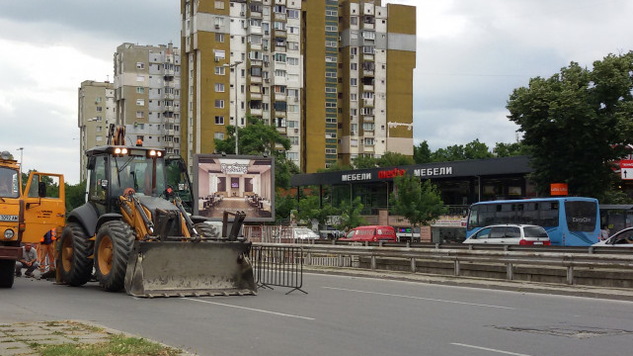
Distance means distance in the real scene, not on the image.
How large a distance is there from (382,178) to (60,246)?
55.3 meters

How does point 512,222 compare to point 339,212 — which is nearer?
point 512,222

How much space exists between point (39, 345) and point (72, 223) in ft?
35.7

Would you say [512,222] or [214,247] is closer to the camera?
[214,247]

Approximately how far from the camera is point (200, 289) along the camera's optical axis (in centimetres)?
1627

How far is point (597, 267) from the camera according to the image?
20648 millimetres

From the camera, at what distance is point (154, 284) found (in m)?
15.8

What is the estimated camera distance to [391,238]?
45966 millimetres

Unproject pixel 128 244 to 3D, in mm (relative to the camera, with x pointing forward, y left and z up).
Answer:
(16207, 3726, -1324)

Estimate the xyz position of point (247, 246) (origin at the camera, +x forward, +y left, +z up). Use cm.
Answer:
(1678, 141, -140)

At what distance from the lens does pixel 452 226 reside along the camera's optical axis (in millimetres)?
63873

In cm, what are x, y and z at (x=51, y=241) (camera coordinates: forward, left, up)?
(2340, 764, -184)

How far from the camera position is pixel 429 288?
21.6 m

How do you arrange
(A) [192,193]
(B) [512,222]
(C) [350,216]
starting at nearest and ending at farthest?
(A) [192,193] < (B) [512,222] < (C) [350,216]

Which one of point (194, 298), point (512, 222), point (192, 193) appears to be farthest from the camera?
point (512, 222)

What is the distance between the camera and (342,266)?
29716 mm

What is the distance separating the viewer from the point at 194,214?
62.8 ft

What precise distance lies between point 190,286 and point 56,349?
8.03m

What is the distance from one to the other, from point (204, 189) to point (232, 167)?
5.63 ft

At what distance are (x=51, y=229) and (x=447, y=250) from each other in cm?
1221

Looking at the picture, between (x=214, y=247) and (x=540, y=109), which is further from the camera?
(x=540, y=109)

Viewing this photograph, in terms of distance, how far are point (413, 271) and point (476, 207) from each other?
1838 centimetres

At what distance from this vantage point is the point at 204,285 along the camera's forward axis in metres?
16.3
